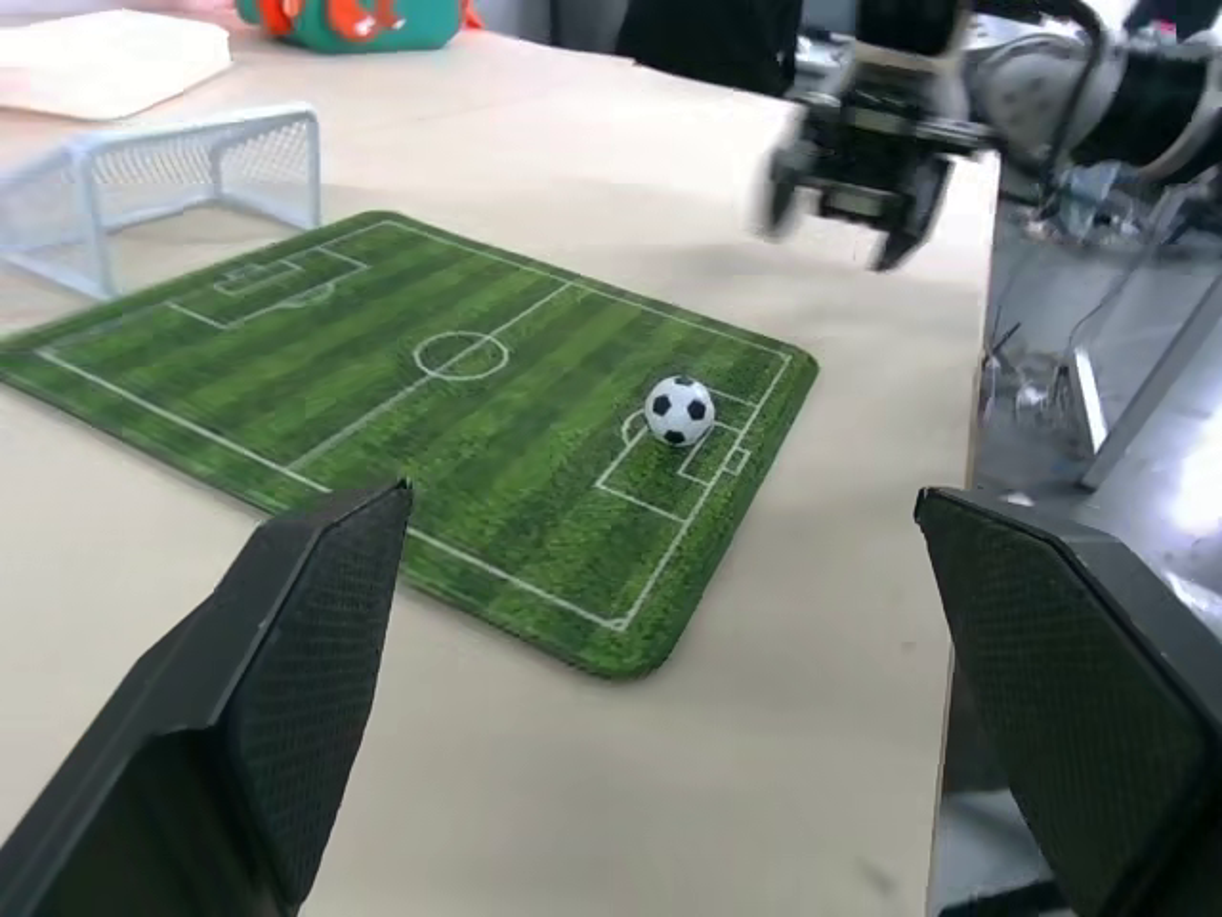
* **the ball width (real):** 23mm.
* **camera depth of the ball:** 242mm.
